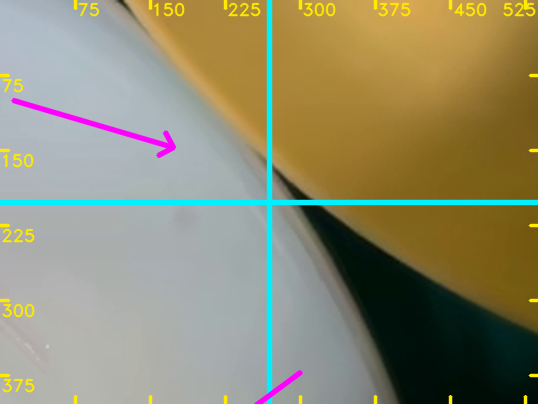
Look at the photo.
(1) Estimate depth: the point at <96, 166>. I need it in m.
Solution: About 0.114 m
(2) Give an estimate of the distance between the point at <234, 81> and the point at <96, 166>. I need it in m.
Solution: About 0.025 m
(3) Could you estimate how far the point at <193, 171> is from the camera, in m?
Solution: About 0.107 m
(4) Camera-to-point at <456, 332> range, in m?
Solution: About 0.095 m
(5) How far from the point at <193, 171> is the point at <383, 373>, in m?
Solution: About 0.036 m
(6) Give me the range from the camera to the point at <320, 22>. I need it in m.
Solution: About 0.097 m
